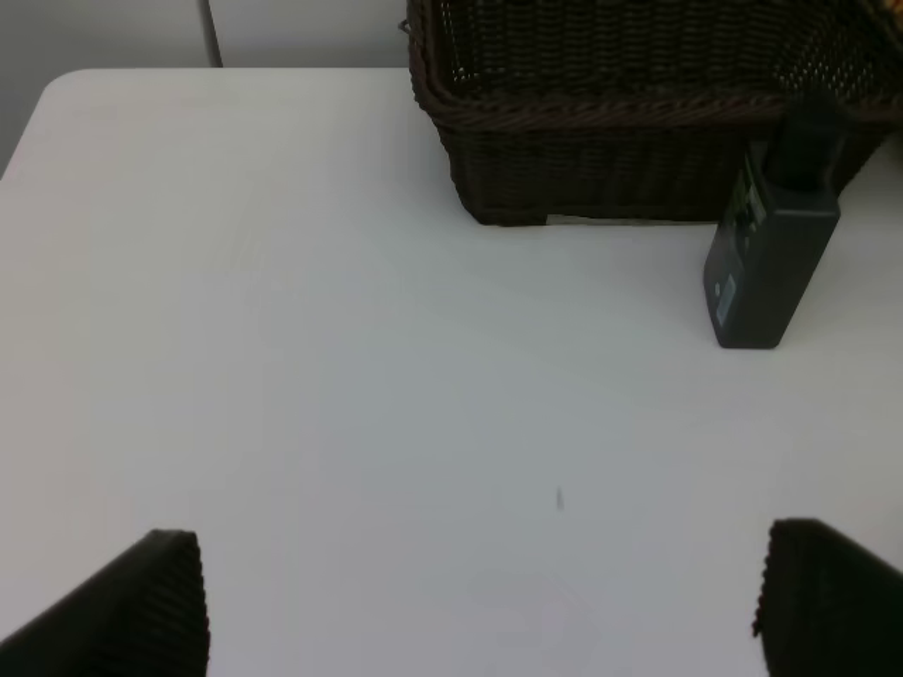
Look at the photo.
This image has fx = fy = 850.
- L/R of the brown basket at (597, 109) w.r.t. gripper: right
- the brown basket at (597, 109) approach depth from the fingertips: 366 millimeters
